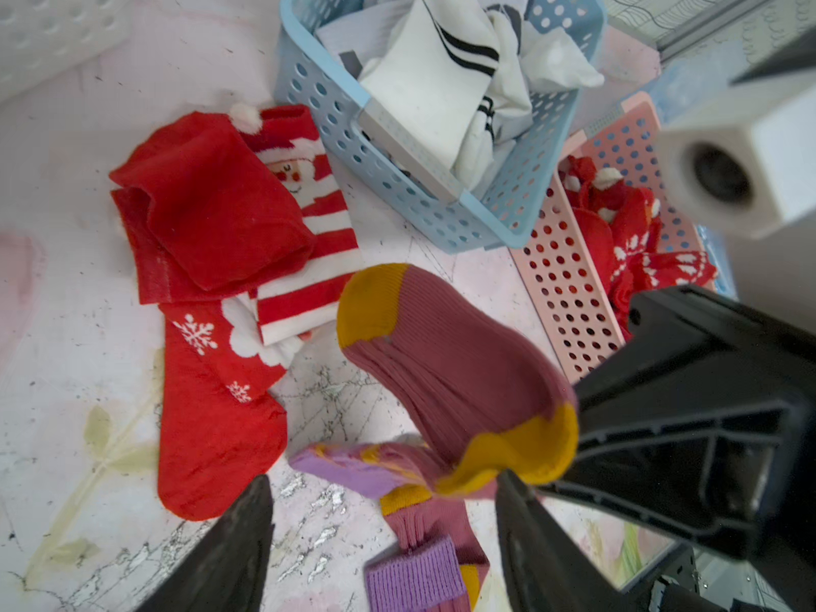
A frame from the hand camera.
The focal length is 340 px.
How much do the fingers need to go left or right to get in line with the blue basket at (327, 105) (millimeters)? 38 millimeters left to line up with the blue basket at (327, 105).
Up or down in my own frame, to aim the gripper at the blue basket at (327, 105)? To aim directly at the blue basket at (327, 105), the end effector must shift, in its own frame, up.
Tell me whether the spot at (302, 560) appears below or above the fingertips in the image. The spot at (302, 560) appears below the fingertips in the image.
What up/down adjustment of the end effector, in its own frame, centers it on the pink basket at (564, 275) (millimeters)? In the tool frame, the vertical correction needed to align with the pink basket at (564, 275) is 42 millimeters down.
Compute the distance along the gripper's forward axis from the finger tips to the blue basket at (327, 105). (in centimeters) That'd be 19 centimeters.
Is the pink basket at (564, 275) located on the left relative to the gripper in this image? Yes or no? no
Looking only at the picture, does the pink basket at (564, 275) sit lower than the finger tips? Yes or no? No.
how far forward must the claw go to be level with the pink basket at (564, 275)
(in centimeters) I'd say 24 centimeters.
